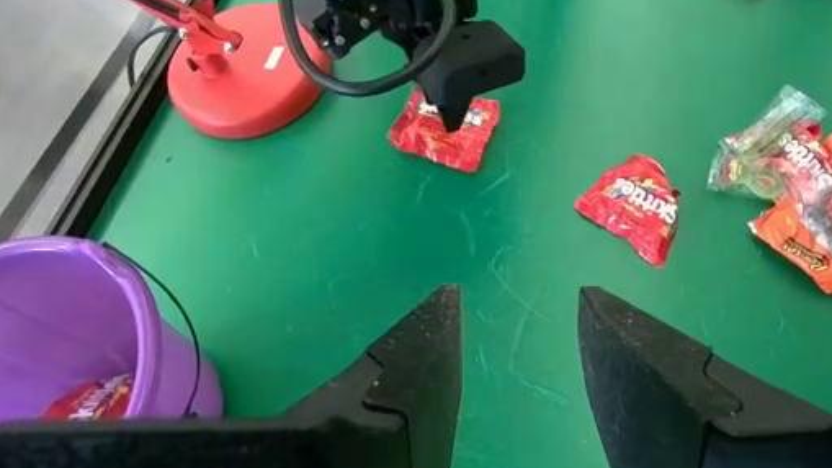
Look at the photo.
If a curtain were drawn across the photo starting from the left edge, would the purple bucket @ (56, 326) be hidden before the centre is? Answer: yes
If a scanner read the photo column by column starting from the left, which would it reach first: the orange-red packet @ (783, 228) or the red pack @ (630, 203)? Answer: the red pack
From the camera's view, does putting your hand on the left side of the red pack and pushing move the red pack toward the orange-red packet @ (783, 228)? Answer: yes
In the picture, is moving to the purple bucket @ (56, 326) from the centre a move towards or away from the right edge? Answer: away from
